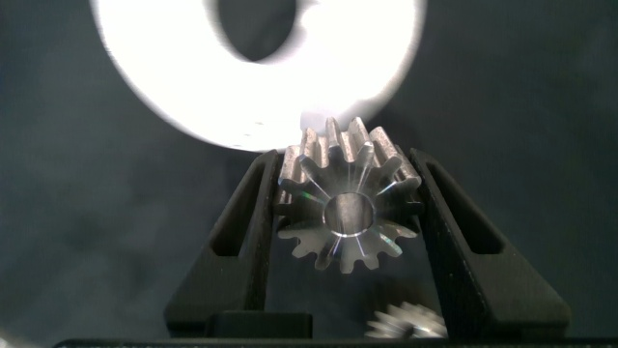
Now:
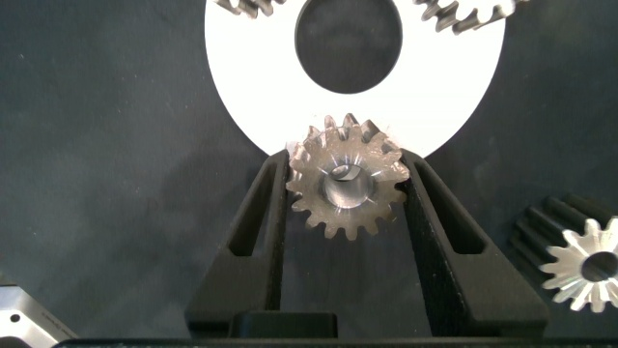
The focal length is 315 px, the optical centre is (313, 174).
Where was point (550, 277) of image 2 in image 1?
hidden
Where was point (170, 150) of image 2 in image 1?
[87, 127]
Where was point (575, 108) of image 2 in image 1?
[485, 75]
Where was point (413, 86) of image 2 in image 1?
[328, 54]
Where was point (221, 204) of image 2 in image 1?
[147, 182]
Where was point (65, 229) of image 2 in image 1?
out of view
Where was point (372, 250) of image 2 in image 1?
hidden
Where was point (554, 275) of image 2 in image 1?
hidden
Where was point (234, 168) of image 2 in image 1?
[156, 144]
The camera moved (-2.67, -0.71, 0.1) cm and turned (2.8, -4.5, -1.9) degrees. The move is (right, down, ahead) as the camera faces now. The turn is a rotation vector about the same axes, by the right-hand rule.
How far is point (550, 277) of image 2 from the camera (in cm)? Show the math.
Match in image 1: hidden, so can't triangulate
Depth by eye: about 15.2 cm
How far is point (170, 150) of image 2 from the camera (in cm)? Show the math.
Match in image 1: (87, 127)
Lens distortion: small
With the camera's turn undone = (87, 127) rotated by (-2.8, 4.5, 1.9) degrees = (125, 138)
Parallax in x = 125 - 170 = -45 px
Pixels from centre = 125 - 313 = -188 px
Depth = (focal length * move right - pixels from centre * move ahead) / parallax = (315 * (-2.67) - (-188) * 0.1) / (-45) = (-841.05 - (-18.8)) / (-45) = -822.25 / (-45) = 18.3 cm
